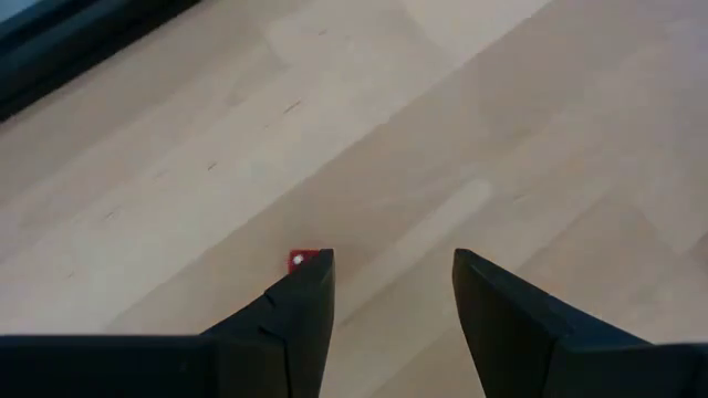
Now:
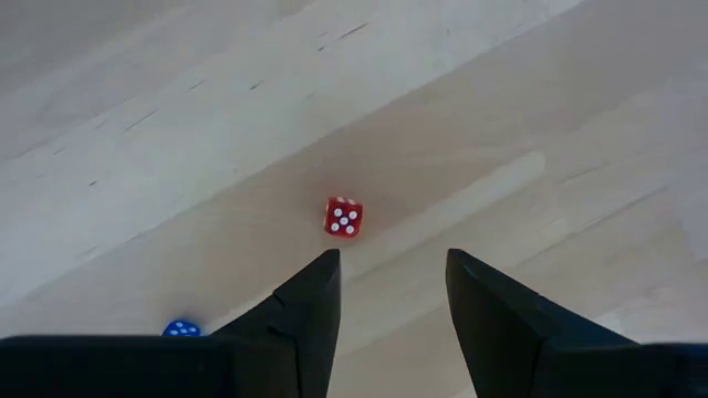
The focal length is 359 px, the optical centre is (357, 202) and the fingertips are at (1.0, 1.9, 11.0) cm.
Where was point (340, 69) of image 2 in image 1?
[286, 137]
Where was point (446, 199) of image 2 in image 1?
[406, 234]
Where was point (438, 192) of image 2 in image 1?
[398, 229]
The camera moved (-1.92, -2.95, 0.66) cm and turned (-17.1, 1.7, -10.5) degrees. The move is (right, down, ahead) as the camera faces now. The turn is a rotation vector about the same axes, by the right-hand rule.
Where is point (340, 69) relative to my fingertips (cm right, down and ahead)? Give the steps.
In image 1: (286, 137)
Lens distortion: small
Corrected for the turn = (286, 137) rotated by (17.1, -1.7, 10.5) degrees = (291, 1)
Disparity in y = 1 - 69 = -68 px
Pixels from centre = 1 - 202 = -201 px
Depth = (focal length * move down - pixels from centre * move ahead) / disparity = (359 * (-2.95) - (-201) * 0.66) / (-68) = (-1059.05 - (-132.66)) / (-68) = -926.39 / (-68) = 13.6 cm
Right of the camera = (x - centre x) * depth / focal length = (340 - 357) * 13.6 / 359 = -0.6 cm
Down from the camera = (y - centre y) * depth / focal length = (69 - 202) * 13.6 / 359 = -5.0 cm
Offset = (right, down, depth) - fingertips = (-0.6, -5.0, 13.6) - (1.0, 1.9, 11.0) = (-1.6, -6.9, 2.6) cm
Between the fingers? no
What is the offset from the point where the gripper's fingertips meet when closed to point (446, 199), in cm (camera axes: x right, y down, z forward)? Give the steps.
In image 1: (406, 234)
Lens distortion: small
Corrected for the turn = (406, 234) rotated by (17.1, -1.7, 10.5) degrees = (399, 134)
Disparity in y = 134 - 199 = -65 px
Pixels from centre = 134 - 202 = -68 px
Depth = (focal length * move down - pixels from centre * move ahead) / disparity = (359 * (-2.95) - (-68) * 0.66) / (-65) = (-1059.05 - (-44.88)) / (-65) = -1014.17 / (-65) = 15.6 cm
Right of the camera = (x - centre x) * depth / focal length = (446 - 357) * 15.6 / 359 = 3.9 cm
Down from the camera = (y - centre y) * depth / focal length = (199 - 202) * 15.6 / 359 = -0.1 cm
Offset = (right, down, depth) - fingertips = (3.9, -0.1, 15.6) - (1.0, 1.9, 11.0) = (2.9, -2.0, 4.6) cm
Between the fingers? no
